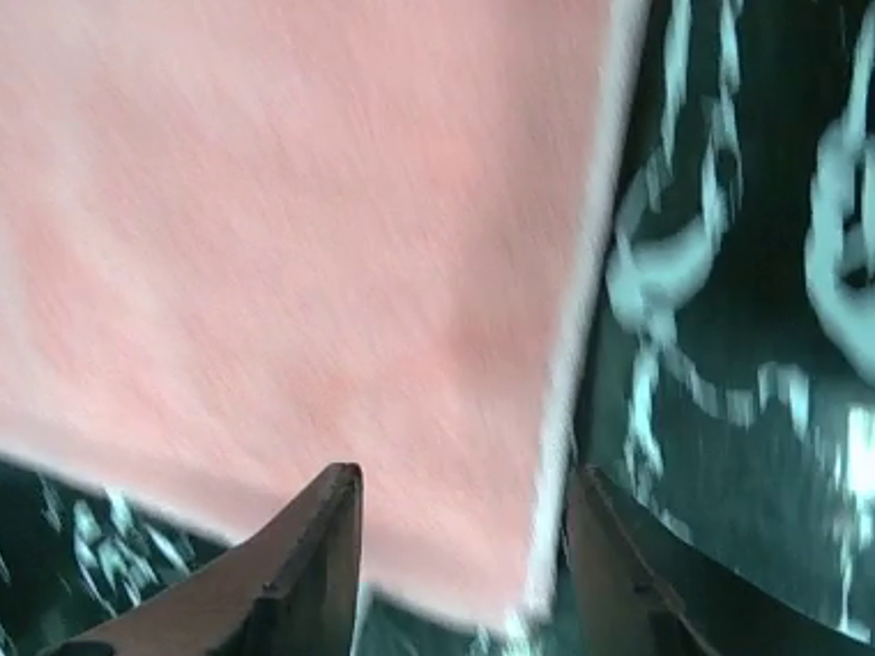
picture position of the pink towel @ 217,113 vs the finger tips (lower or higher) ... higher
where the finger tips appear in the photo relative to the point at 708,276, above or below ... below
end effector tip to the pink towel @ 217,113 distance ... 122 mm
